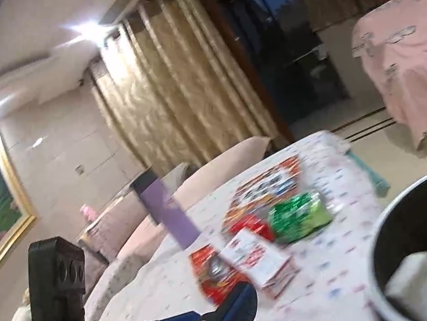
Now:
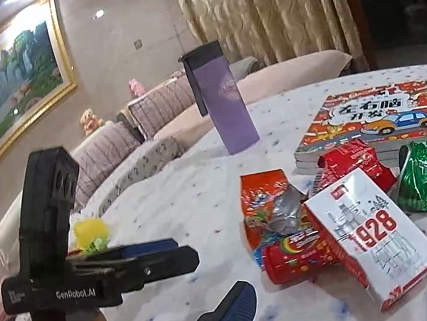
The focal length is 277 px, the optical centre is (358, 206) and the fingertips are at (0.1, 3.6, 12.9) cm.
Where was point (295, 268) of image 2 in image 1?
[226, 293]
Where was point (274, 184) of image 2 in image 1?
[206, 254]
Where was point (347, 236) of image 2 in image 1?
[241, 264]
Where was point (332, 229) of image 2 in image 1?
[234, 263]
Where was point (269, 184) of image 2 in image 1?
[203, 255]
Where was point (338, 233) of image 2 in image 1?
[237, 264]
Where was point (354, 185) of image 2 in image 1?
[241, 238]
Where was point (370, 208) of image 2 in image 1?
[250, 247]
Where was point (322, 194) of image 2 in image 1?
[226, 247]
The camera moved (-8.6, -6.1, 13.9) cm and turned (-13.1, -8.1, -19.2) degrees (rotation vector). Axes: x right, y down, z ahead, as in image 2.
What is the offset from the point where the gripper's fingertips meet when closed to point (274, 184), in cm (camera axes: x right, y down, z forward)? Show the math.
Same point in image 1: (206, 254)
Lens distortion: noticeable, but triangulation still works here
With the camera's turn undone = (206, 254) rotated by (13.1, 8.1, 19.2) degrees = (256, 147)
Parallax in y = 147 - 184 = -37 px
Pixels from centre = 147 - 206 = -59 px
Depth = (focal length × move down - pixels from centre × move ahead) / parallax = (277 × (-6.1) - (-59) × 13.9) / (-37) = (-1689.7 - (-820.1)) / (-37) = -869.6 / (-37) = 23.5 cm
Right of the camera ≈ -7.4 cm
Down from the camera ≈ -2.0 cm
Offset = (right, down, depth) - fingertips = (-7.4, -2.0, 23.5) - (0.1, 3.6, 12.9) = (-7.5, -5.6, 10.6) cm
Between the fingers? no
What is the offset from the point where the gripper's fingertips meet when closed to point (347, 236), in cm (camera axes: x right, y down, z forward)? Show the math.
Same point in image 1: (241, 264)
Lens distortion: noticeable, but triangulation still works here
With the camera's turn undone = (241, 264) rotated by (13.1, 8.1, 19.2) degrees = (283, 167)
Parallax in y = 167 - 236 = -69 px
Pixels from centre = 167 - 206 = -39 px
Depth = (focal length × move down - pixels from centre × move ahead) / parallax = (277 × (-6.1) - (-39) × 13.9) / (-69) = (-1689.7 - (-542.1)) / (-69) = -1147.6 / (-69) = 16.6 cm
Right of the camera = (x - centre x) × depth / focal length = (347 - 358) × 16.6 / 277 = -0.7 cm
Down from the camera = (y - centre y) × depth / focal length = (236 - 206) × 16.6 / 277 = 1.8 cm
Offset = (right, down, depth) - fingertips = (-0.7, 1.8, 16.6) - (0.1, 3.6, 12.9) = (-0.8, -1.8, 3.7) cm
Between the fingers? no
